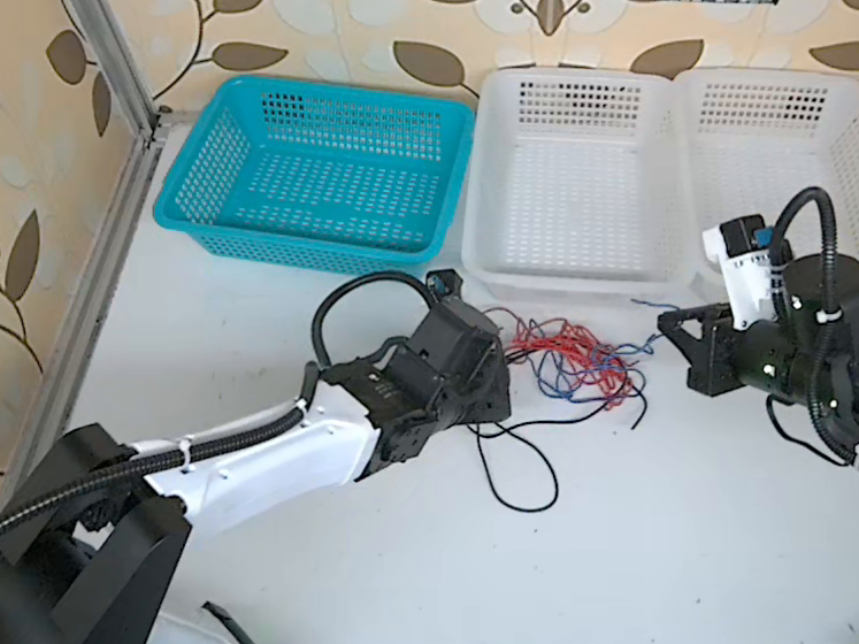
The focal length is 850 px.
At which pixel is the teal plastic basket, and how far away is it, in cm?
(351, 178), 115.8 cm
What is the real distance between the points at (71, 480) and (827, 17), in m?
1.03
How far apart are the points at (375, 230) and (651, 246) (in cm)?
35.4
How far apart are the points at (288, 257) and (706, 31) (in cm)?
62.5
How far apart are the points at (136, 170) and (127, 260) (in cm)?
19.3
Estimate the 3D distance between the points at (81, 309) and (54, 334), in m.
0.04
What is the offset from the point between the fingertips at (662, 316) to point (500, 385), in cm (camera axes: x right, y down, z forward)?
-15.3, 6.3, -0.9
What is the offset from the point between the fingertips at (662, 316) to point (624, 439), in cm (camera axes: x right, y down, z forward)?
-1.9, 14.7, 11.0
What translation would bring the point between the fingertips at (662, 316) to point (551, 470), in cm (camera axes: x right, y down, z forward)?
-9.9, 17.6, 9.7
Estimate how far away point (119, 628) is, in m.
0.44
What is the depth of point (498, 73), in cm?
117.9
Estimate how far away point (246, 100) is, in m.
1.14
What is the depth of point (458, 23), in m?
1.14
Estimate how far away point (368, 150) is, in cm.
116.2
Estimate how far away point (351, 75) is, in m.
1.21
